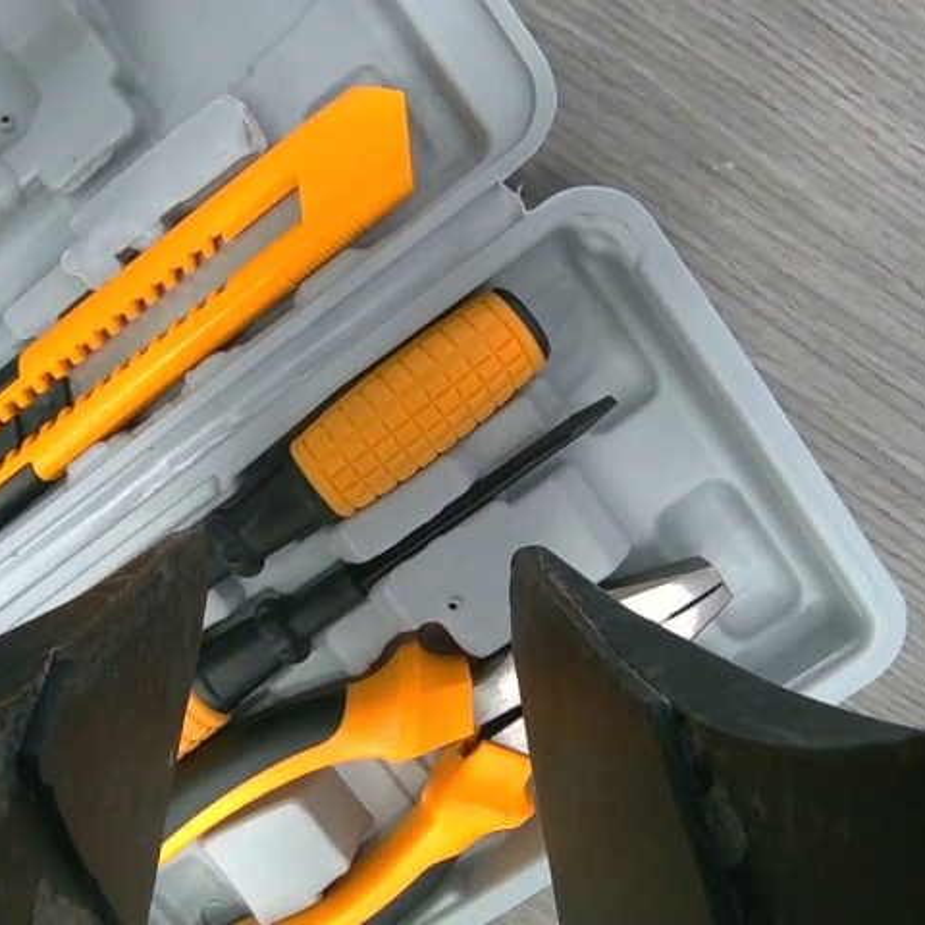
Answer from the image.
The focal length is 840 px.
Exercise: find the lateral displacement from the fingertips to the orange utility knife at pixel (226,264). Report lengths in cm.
Left 2.6 centimetres.
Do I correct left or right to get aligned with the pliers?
Right.
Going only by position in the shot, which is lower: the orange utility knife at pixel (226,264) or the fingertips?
The fingertips.
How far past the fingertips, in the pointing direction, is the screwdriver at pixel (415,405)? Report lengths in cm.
3.1 centimetres.
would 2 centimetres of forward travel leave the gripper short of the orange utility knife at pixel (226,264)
Yes.
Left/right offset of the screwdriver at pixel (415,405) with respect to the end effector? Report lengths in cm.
Right 1.2 centimetres.
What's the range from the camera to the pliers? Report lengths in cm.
17.4 centimetres.
